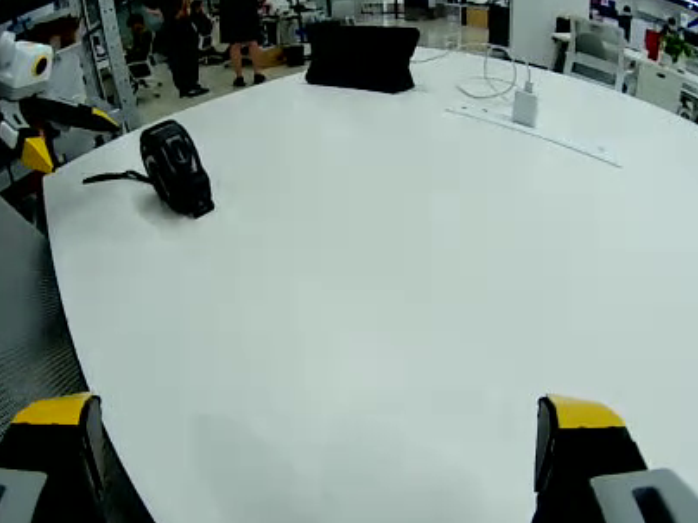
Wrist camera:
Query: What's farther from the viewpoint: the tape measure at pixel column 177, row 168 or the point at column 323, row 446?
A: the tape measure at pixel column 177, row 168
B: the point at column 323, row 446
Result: A
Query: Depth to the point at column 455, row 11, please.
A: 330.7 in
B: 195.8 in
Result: B
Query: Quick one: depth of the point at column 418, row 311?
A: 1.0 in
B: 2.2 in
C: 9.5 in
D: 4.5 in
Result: C
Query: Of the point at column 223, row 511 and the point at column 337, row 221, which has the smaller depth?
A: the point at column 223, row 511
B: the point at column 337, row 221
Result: A
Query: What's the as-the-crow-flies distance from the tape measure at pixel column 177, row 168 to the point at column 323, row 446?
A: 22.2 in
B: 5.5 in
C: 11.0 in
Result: C
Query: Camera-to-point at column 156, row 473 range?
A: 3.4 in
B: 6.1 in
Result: B
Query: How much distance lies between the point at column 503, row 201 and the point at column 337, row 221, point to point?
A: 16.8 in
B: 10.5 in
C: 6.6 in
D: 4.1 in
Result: C
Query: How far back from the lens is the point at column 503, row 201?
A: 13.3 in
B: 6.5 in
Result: A
